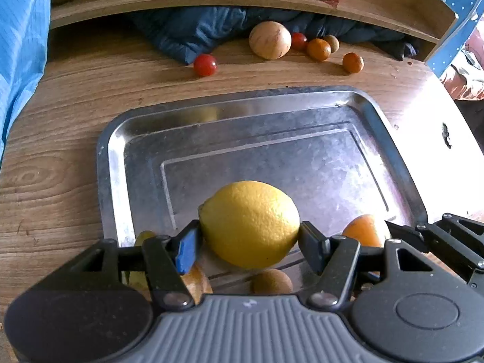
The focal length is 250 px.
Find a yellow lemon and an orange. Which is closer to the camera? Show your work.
Yellow lemon: pixel (250, 223), depth ≈ 13.1 cm
Orange: pixel (365, 229), depth ≈ 15.2 cm
Compare the depths: 13.1 < 15.2
Closer: yellow lemon
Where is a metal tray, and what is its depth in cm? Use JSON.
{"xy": [282, 106], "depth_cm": 24.9}
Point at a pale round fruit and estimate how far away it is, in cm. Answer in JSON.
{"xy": [270, 40], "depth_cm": 25.9}
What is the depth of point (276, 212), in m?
0.135
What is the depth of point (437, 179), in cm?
26.0
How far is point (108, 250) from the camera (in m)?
0.080
